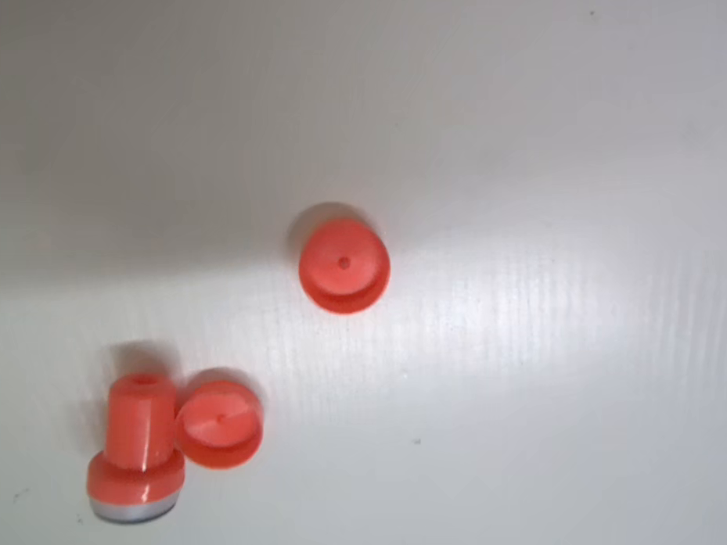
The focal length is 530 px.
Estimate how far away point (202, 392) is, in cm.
16.1
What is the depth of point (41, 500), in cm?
17.0
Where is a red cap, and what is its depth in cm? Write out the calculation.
Position in the image: (347, 263)
Edges: (312, 234), (376, 299)
Size in the image = sqrt((376 - 312)^2 + (299 - 234)^2) = 91 px
Real size ≈ 2.6 cm
Distance = focal length * real size / size in the image = 530 * 2.6 / 91 = 15.1 cm
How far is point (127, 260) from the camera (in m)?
0.15
